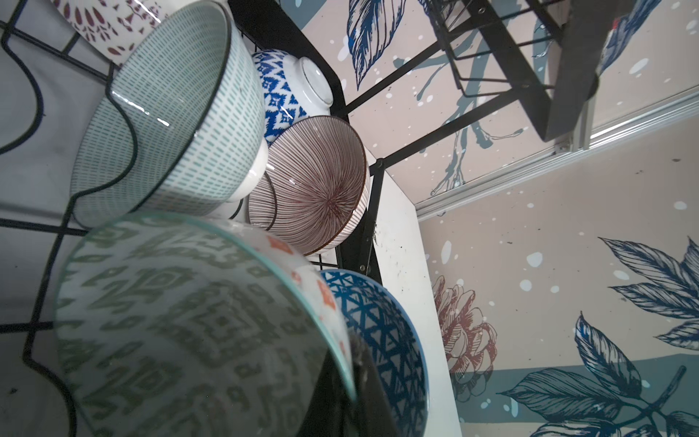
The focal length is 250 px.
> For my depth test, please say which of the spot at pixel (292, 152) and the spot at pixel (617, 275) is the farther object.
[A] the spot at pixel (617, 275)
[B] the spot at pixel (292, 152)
[A] the spot at pixel (617, 275)
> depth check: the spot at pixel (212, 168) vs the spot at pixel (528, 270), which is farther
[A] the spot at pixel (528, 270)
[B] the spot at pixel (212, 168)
[A] the spot at pixel (528, 270)
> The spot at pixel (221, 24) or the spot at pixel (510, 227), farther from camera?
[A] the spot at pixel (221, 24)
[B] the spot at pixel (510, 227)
[B] the spot at pixel (510, 227)
